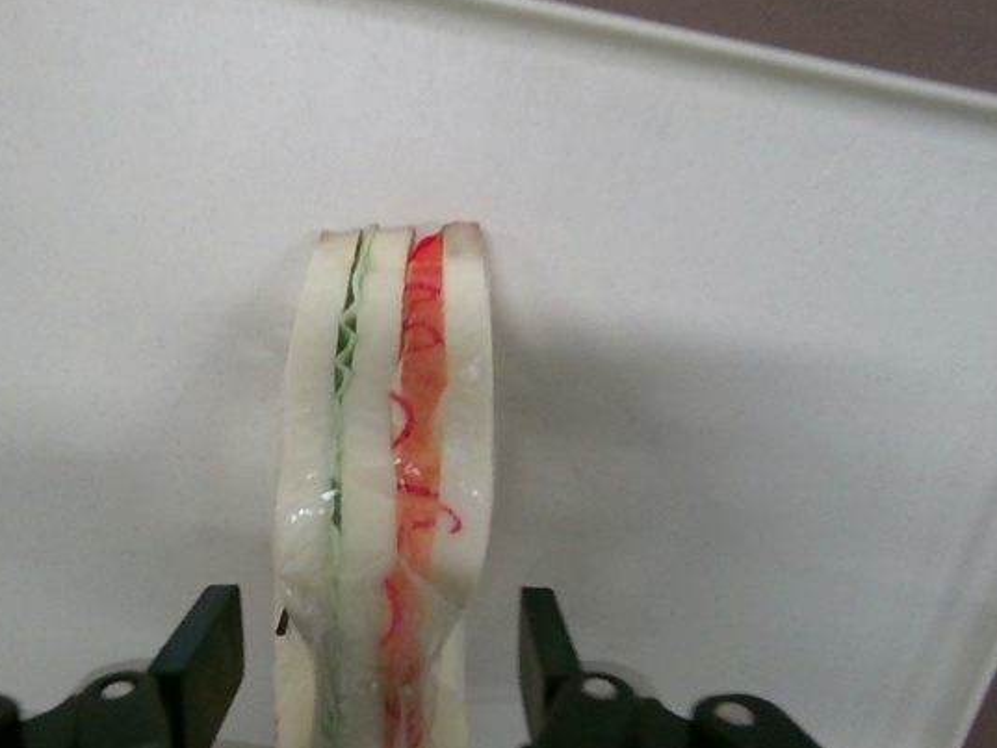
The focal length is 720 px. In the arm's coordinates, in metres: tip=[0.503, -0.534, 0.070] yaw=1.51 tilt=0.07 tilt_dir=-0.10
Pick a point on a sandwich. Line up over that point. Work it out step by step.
Sandwich: at (388, 524)
Going straight down, the gripper lands at: (384, 615)
Gap right in the picture ≈ 0.002 m
Gap up in the picture ≈ 0.024 m
Picture right, in the arm's axes = (cos(yaw), sin(yaw)) = (cos(1.51), sin(1.51)) = (0.061, 0.998)
Picture up, in the arm's axes = (-sin(yaw), cos(yaw)) = (-0.998, 0.061)
Move = gap right * picture right + gap up * picture up = 0.002 * (0.061, 0.998) + 0.024 * (-0.998, 0.061) = (-0.024, 0.003) m
Goal = tip + move = (0.503, -0.534) + (-0.024, 0.003) = (0.479, -0.531) m
Distance to move = sqrt((-0.024)^2 + 0.003^2) = 0.024 m
Lined up to begin with (within 0.02 m)? 0.024 >= 0.02, so no
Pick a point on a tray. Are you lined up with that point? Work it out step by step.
Tray: at (62, 301)
Going straight down, the gripper lands at: (384, 615)
Gap right in the picture ≈ -0.098 m
Gap up in the picture ≈ 0.065 m
Picture right, in the arm's axes = (cos(yaw), sin(yaw)) = (cos(1.51), sin(1.51)) = (0.061, 0.998)
Picture up, in the arm's axes = (-sin(yaw), cos(yaw)) = (-0.998, 0.061)
Move = gap right * picture right + gap up * picture up = -0.098 * (0.061, 0.998) + 0.065 * (-0.998, 0.061) = (-0.071, -0.094) m
Goal = tip + move = (0.503, -0.534) + (-0.071, -0.094) = (0.432, -0.628) m
Distance to move = sqrt((-0.071)^2 + (-0.094)^2) = 0.118 m
Lined up (within 0.02 m)? 0.118 >= 0.02, so no
